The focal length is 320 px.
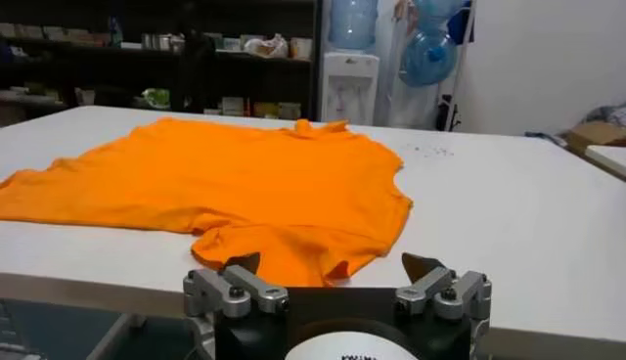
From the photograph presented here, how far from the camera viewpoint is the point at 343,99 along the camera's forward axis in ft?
5.941

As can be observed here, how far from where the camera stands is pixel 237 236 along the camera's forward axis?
346mm

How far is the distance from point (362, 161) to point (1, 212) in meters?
0.498

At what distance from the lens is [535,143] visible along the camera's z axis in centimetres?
73.4

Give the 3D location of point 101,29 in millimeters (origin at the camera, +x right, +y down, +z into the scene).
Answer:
(-1390, -975, 2046)

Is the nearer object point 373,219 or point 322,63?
point 373,219

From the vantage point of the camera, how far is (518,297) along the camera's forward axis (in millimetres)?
297

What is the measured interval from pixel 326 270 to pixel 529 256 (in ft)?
0.772

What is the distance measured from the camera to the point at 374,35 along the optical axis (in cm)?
176.5

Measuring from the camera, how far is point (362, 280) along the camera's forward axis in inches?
12.18

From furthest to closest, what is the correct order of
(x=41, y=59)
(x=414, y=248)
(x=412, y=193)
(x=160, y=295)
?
1. (x=41, y=59)
2. (x=412, y=193)
3. (x=414, y=248)
4. (x=160, y=295)

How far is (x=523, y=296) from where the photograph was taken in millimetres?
299

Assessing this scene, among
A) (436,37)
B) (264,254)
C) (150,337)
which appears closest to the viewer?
(264,254)

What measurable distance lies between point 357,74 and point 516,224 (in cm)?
146.0

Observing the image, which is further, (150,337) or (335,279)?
(150,337)

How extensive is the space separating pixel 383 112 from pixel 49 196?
1840mm

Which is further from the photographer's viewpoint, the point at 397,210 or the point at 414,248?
the point at 397,210

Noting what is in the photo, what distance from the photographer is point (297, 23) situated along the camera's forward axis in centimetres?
198.3

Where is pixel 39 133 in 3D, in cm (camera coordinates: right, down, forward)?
(-56.2, -9.7, 64.4)

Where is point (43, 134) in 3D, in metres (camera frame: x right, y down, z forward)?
(-0.550, -0.094, 0.639)

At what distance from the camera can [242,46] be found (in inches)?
76.00

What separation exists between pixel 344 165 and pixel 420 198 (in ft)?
0.470

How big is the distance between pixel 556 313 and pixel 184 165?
20.22 inches
